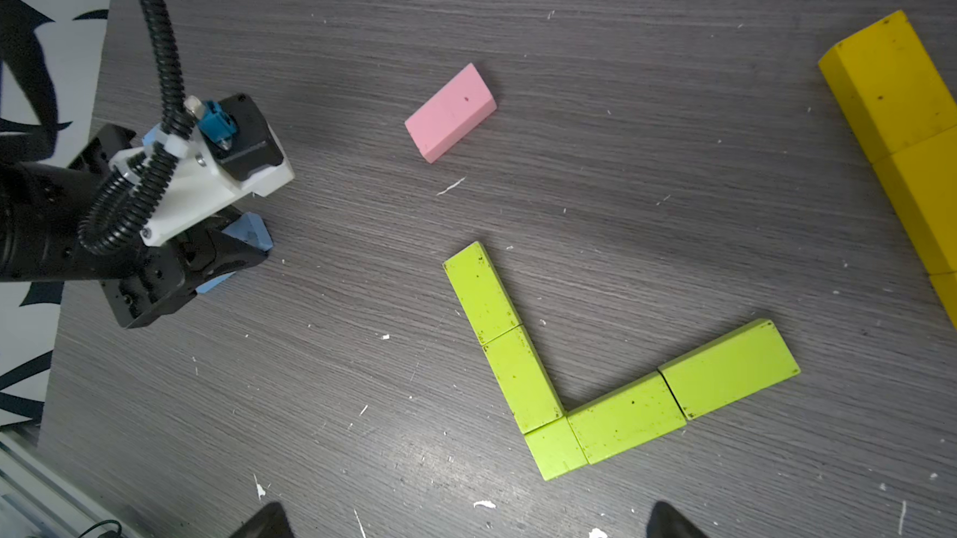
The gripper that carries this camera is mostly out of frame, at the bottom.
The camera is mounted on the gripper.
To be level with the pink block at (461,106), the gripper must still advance 9 inches.
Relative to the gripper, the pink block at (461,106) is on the left.
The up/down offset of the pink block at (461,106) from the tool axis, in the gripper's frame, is 4 inches up.
